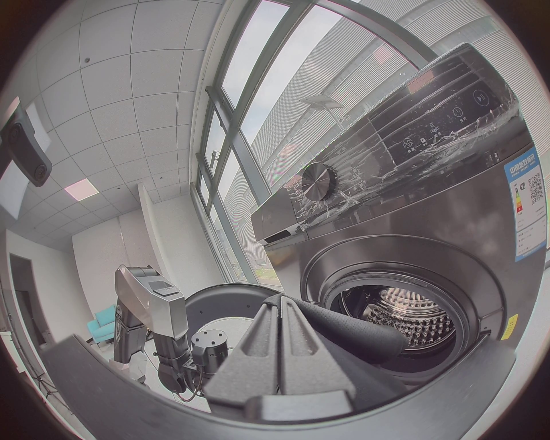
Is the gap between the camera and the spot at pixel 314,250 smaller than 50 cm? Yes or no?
Yes.
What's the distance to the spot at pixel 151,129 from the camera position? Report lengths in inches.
61.0 in.
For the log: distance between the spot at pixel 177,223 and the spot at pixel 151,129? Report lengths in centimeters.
247.4 cm.
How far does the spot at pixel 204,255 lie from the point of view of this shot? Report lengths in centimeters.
348.8 cm.
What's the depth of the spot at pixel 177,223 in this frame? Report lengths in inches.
135.5 in.
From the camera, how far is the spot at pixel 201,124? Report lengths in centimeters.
211.8 cm.
